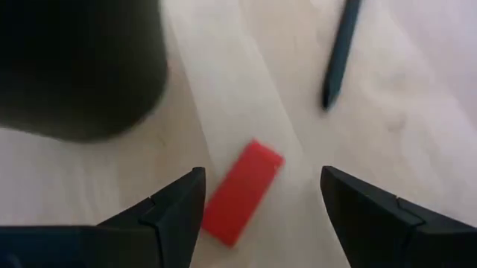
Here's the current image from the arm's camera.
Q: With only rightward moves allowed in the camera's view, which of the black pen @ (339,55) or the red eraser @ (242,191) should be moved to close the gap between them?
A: the red eraser
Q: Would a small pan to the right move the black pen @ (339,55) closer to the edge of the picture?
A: no
